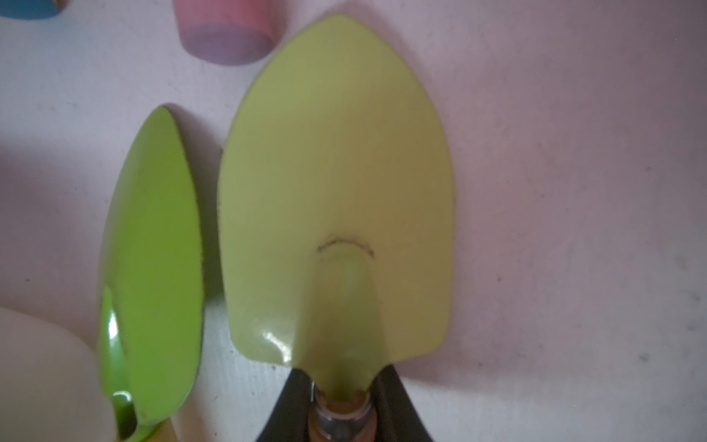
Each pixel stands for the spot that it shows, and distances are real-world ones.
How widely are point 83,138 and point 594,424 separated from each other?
0.714 ft

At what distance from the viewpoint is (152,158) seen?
3.40 inches

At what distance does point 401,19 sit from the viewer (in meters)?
0.07

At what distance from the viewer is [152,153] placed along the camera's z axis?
0.09 m

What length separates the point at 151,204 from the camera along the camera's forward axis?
84mm

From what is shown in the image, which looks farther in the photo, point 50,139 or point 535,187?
point 50,139

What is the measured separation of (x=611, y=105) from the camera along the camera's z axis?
7.0 centimetres

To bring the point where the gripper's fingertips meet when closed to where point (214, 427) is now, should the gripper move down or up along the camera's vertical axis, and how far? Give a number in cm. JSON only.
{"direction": "down", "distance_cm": 4.2}

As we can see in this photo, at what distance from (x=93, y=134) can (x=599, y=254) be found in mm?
186

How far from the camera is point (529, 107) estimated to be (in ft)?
0.24

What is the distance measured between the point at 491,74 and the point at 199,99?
97mm

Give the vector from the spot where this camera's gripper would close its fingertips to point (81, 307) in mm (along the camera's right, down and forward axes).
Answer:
(-122, -13, 20)

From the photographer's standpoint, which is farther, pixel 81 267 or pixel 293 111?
pixel 81 267

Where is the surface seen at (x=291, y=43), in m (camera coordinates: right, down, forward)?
(-0.015, -0.048, 0.072)

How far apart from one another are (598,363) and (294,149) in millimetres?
121

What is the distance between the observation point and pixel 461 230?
0.08m

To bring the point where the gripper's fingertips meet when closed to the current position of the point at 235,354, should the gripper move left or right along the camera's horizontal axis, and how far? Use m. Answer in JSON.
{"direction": "left", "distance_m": 0.047}

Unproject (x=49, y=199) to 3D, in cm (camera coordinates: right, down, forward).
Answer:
(-12.7, -0.8, 10.7)

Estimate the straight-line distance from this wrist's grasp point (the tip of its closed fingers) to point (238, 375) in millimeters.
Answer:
51

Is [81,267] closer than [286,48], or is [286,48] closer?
[286,48]

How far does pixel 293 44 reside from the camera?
0.07m

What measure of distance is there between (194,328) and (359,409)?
55mm

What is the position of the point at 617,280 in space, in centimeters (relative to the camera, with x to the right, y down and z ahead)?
(8.8, 1.8, 7.8)

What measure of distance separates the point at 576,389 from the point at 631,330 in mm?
26

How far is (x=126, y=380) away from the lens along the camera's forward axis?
8.7 cm
